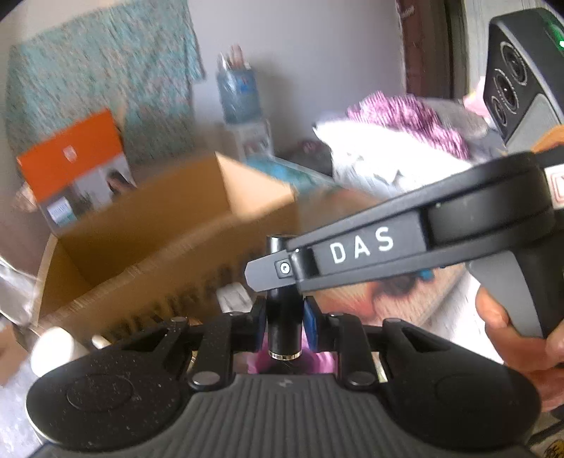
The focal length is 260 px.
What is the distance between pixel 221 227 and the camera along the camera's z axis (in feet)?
0.792

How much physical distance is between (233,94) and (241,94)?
0.057 m

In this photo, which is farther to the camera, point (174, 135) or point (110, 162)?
point (174, 135)

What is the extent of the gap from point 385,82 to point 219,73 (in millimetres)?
1806

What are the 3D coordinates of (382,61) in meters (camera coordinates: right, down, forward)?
(1.016, -1.840, 2.117)

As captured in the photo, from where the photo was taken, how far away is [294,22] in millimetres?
1542

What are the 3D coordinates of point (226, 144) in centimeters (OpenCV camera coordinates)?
(-41.1, -67.8, 174.5)

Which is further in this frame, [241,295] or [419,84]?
[419,84]

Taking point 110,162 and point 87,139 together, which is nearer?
point 87,139

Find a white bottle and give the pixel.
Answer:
(53,350)

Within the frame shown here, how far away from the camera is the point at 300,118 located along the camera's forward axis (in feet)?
6.595

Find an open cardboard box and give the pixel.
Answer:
(169, 246)

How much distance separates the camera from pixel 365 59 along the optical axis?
200.9 cm

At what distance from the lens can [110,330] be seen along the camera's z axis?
0.211 meters

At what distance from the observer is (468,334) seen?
0.237 meters

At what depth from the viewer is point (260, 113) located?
1634 millimetres

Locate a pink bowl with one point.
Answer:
(261, 361)

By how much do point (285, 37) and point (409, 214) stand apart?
2.176m

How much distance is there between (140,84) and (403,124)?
1577mm

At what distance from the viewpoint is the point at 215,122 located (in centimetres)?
168.6

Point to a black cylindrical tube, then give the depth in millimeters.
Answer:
[283, 317], 127 millimeters
